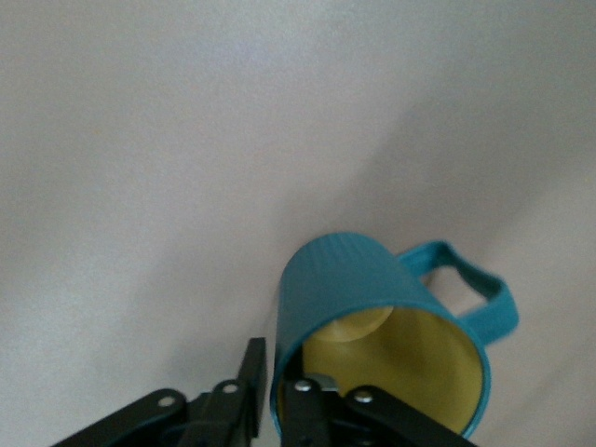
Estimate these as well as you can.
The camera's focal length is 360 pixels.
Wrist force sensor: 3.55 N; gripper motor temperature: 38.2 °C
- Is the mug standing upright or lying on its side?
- Lying on its side.
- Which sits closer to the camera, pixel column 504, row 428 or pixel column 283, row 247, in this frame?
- Pixel column 283, row 247
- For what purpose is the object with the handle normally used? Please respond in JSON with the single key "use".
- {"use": "holding beverages for drinking"}
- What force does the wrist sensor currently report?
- The wrist sensor reports a force of 3.55 N.
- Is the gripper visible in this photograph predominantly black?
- Yes, it is.
